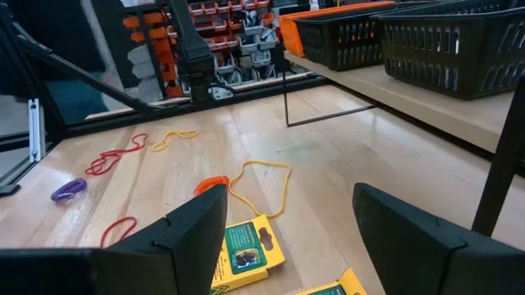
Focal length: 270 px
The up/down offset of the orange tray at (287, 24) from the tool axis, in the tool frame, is 91 millimetres up.
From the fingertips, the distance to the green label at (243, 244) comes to 192 millimetres.
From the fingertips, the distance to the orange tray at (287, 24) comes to 345 millimetres.
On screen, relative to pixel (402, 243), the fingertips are higher.
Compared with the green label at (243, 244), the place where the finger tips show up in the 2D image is higher.
